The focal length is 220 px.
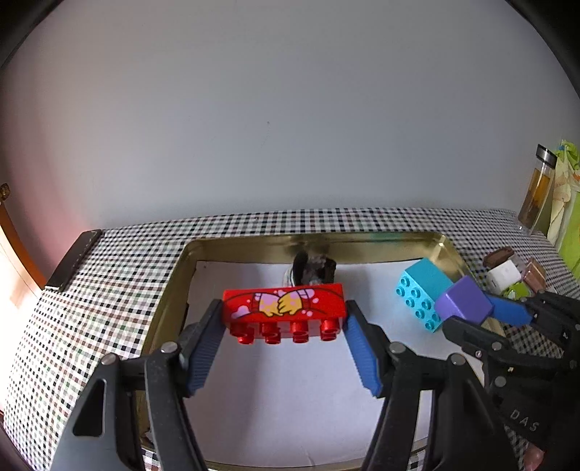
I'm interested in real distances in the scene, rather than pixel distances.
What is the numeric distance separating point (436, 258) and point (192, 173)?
1.151ft

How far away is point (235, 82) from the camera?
22.8cm

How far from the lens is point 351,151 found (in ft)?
0.950

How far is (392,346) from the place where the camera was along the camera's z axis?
0.073m

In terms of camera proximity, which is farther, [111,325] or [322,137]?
[322,137]

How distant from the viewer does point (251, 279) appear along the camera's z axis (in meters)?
0.222

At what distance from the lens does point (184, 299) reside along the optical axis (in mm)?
194

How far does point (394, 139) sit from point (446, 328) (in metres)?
0.277

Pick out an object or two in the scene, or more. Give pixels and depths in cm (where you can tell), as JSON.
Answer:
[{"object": "turquoise brick", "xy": [420, 290], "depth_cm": 16.4}, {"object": "paper-lined gold tin tray", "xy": [253, 246], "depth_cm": 21.5}, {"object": "red toy brick", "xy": [284, 311], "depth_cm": 10.1}, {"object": "glass bottle", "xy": [540, 188]}, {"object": "dark bar", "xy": [74, 259]}]

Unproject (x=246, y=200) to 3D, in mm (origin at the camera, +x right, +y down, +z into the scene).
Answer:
(-58, -72, 336)

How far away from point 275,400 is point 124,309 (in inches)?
7.68

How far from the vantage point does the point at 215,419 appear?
118mm

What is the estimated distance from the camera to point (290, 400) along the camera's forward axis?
132mm

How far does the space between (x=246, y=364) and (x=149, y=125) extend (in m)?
0.339

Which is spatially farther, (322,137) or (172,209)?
(172,209)

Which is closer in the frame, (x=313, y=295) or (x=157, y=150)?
(x=313, y=295)

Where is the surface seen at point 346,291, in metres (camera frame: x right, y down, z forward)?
(0.062, 0.044, 0.208)

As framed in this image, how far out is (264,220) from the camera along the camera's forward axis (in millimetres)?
320
